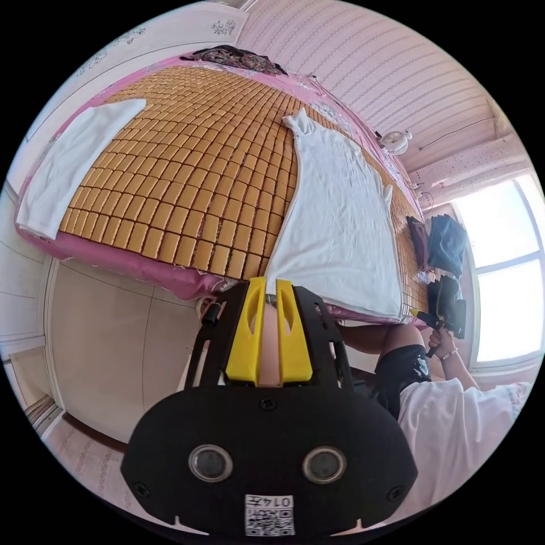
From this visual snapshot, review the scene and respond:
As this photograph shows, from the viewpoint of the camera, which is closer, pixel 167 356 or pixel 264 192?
pixel 264 192

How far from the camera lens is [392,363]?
38.9 cm

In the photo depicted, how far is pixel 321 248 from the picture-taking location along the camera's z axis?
0.272 m

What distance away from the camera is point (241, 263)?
208 millimetres

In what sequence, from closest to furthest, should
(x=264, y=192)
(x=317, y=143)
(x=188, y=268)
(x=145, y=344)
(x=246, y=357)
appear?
(x=246, y=357), (x=188, y=268), (x=264, y=192), (x=317, y=143), (x=145, y=344)

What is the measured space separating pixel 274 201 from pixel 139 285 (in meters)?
0.616

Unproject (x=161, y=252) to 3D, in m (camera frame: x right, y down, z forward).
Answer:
(-0.138, -0.030, 0.163)

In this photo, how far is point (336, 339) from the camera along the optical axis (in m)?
0.075

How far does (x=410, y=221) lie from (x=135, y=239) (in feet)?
3.383

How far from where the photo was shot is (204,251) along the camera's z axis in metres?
0.187

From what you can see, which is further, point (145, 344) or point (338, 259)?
point (145, 344)

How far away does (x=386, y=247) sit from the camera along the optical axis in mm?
414

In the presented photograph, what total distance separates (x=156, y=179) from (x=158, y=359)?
2.096 ft

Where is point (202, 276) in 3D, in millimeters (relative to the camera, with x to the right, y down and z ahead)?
(-95, -2, 194)

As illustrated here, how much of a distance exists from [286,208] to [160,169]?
21.4 cm

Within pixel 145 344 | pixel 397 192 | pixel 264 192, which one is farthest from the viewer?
pixel 397 192

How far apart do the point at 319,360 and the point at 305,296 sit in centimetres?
4.5

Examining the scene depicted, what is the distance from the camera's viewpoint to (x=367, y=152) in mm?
563

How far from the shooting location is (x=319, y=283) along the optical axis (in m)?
0.257

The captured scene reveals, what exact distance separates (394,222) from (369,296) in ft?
1.321

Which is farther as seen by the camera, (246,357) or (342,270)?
(342,270)

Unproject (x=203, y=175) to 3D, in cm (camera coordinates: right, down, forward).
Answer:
(-10.7, -15.1, 19.3)

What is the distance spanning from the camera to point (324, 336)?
0.076 metres
